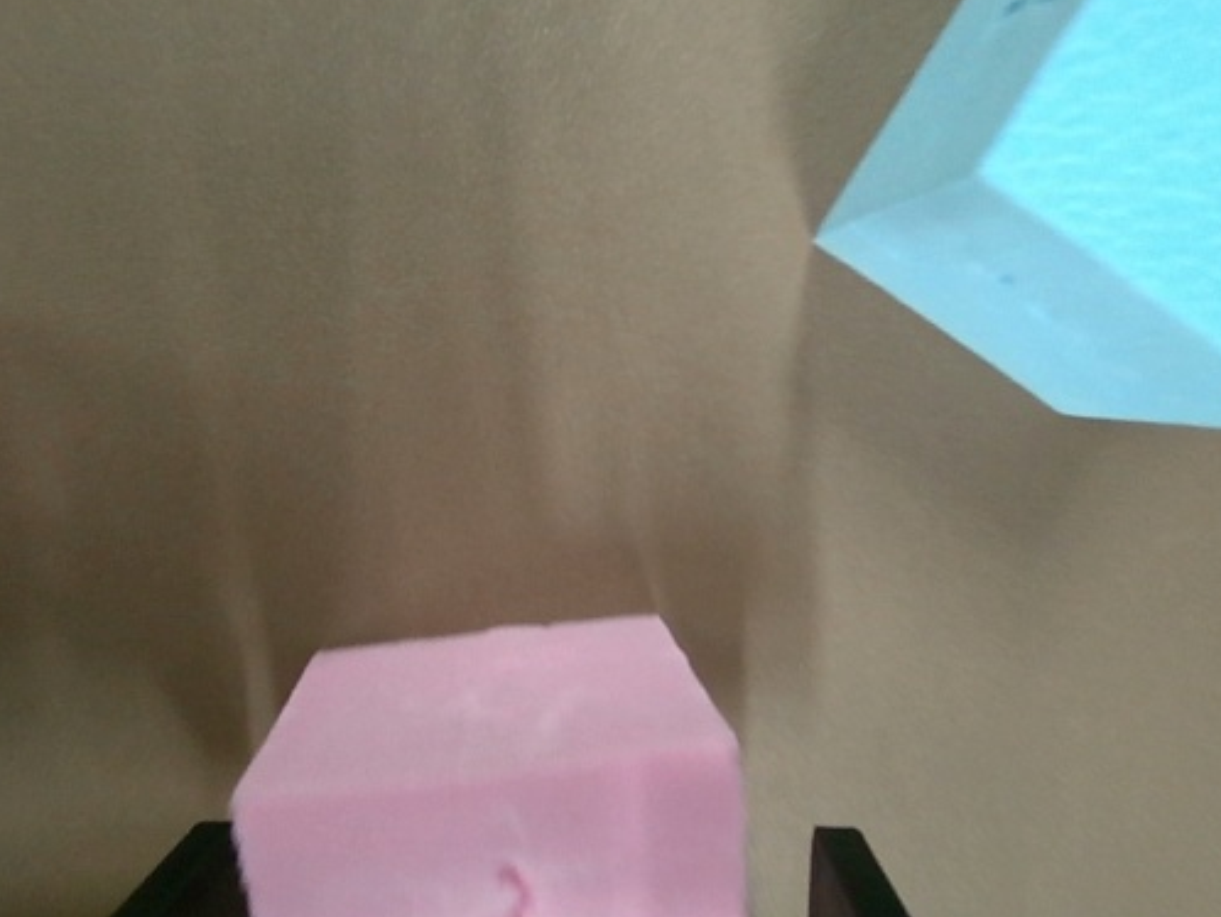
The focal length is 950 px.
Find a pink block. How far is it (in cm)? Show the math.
Pixel: (491, 822)
Endpoints: (248, 888), (742, 854)
Span in pixels = √((742 - 248)² + (888 - 854)²) = 495 px
Real span ≈ 6.1 cm
Depth = focal length × real span / span in pixels = 950 × 6.1 / 495 = 11.7 cm
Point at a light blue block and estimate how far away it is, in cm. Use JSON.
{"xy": [1111, 180], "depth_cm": 10.9}
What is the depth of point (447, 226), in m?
0.16
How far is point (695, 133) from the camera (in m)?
0.16
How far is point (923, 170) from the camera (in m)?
0.13
